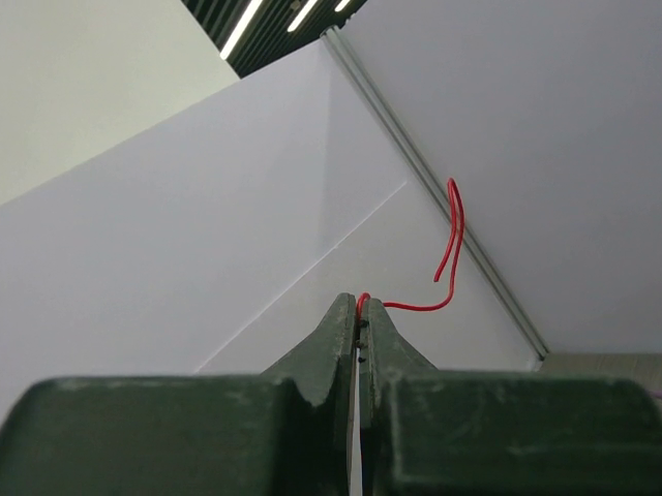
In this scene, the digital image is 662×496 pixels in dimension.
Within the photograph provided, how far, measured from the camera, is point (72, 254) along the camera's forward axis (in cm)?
67.4

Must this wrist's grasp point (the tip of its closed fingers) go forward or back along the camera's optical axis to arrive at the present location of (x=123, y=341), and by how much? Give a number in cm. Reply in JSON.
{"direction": "forward", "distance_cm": 53.1}

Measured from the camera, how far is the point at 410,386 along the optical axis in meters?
0.04

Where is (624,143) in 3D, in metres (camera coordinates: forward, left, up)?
(0.714, -0.493, 0.177)

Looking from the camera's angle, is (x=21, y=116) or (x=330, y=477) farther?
(x=21, y=116)

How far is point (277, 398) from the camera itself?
38mm

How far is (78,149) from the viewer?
29.16 inches

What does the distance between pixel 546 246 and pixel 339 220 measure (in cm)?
45.2

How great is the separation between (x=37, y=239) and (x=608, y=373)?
42.87 inches

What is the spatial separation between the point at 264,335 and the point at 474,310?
52.3 cm

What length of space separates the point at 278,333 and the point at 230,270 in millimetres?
140

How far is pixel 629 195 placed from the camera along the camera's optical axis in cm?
75.6

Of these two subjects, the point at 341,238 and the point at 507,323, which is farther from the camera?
the point at 507,323

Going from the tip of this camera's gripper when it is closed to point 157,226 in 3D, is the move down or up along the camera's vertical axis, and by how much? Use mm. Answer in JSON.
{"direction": "up", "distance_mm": 53}

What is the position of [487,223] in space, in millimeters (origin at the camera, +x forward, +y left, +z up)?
(1005, -361, 56)

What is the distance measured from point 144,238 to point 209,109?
0.27 metres

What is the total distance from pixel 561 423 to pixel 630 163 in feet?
2.85

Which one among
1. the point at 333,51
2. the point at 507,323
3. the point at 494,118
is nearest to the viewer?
the point at 494,118

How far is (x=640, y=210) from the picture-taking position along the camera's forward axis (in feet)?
2.48

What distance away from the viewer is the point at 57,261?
0.66 metres

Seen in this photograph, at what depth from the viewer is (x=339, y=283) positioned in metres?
0.88

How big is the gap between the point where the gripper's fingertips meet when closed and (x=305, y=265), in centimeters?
70.6

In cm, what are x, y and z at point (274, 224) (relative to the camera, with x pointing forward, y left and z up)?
(83.9, 10.3, 4.3)

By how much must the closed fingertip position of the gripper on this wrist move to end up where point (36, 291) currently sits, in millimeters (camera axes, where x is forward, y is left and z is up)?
(493, 414, -42)

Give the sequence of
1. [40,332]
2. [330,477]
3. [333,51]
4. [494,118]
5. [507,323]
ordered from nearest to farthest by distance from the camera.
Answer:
1. [330,477]
2. [40,332]
3. [494,118]
4. [333,51]
5. [507,323]

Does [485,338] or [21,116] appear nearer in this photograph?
[21,116]

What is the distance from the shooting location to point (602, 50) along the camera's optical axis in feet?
2.16
